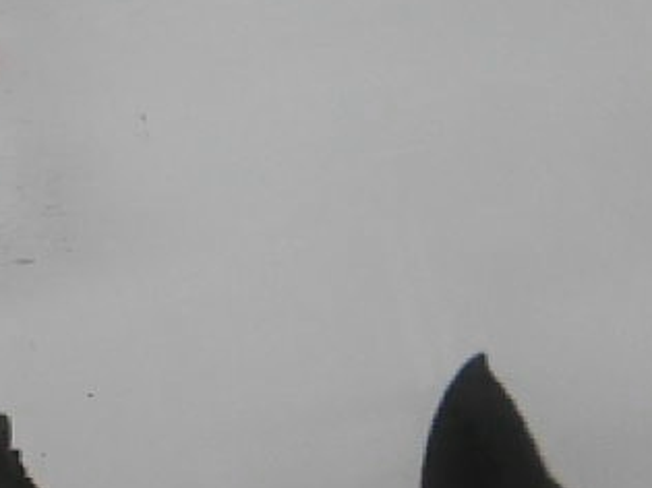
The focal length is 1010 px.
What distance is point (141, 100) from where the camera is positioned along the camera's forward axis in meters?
0.37

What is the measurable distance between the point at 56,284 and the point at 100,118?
66 mm

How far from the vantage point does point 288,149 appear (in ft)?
1.29

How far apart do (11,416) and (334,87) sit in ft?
0.59

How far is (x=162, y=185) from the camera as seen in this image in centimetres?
38.4

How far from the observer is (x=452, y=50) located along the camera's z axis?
1.308 ft

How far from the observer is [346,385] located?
428mm

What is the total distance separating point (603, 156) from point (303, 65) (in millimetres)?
132

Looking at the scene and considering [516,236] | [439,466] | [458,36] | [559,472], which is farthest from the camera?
[559,472]

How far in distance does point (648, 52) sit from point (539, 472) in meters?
0.35

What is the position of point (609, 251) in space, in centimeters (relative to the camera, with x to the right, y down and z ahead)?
(11.8, 0.3, 44.1)

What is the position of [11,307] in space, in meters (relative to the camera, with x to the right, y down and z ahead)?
(-0.121, 0.024, 0.381)

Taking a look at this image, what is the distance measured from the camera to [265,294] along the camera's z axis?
16.03 inches

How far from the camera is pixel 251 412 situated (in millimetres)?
420

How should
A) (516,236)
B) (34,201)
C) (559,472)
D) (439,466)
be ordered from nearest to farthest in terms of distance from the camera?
(439,466)
(34,201)
(516,236)
(559,472)

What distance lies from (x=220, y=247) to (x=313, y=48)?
8.4 cm

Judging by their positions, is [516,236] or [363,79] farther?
[516,236]

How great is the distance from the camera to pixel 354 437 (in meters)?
0.44

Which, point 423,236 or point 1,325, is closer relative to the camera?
point 1,325

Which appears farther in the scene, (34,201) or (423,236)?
(423,236)

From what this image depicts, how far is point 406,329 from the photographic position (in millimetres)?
428

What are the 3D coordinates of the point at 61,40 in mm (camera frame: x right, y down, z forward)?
(-95, -73, 359)

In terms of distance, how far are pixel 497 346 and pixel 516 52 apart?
0.12 meters
